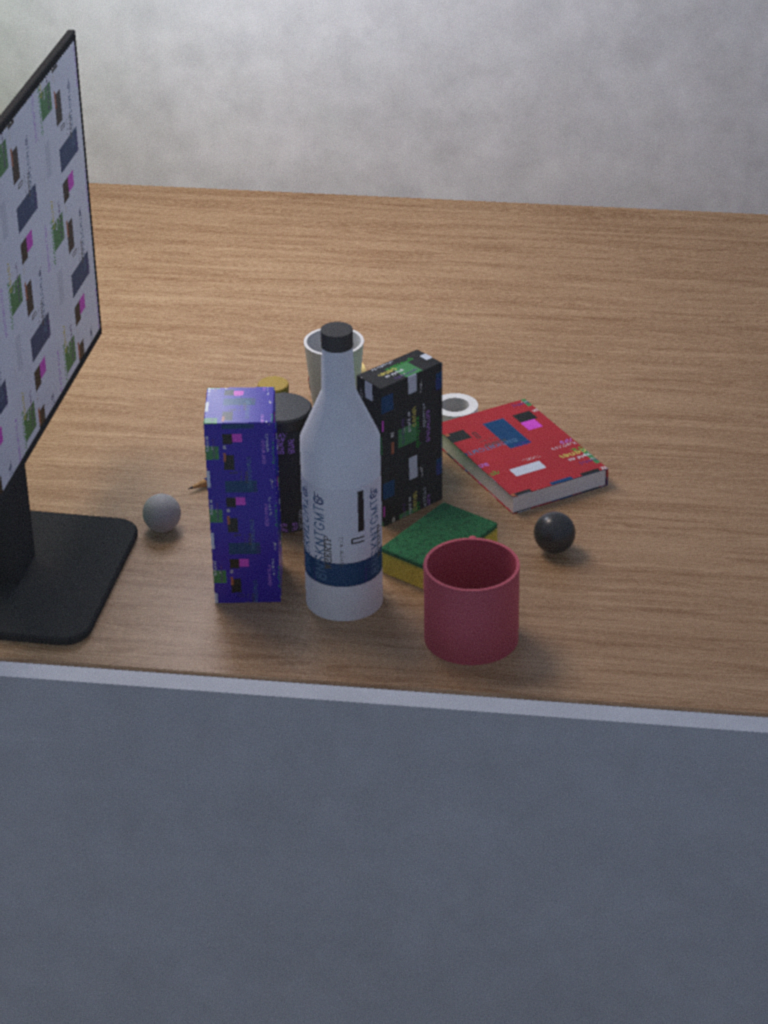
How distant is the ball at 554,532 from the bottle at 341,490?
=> 26 centimeters
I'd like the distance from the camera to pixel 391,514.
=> 247 centimeters
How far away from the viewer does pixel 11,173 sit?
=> 222 centimeters
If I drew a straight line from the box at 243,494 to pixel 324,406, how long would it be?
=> 13 centimeters
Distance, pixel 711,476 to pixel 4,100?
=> 116 centimeters
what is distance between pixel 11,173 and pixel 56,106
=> 15 centimeters
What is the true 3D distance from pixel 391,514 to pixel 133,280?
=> 65 centimeters
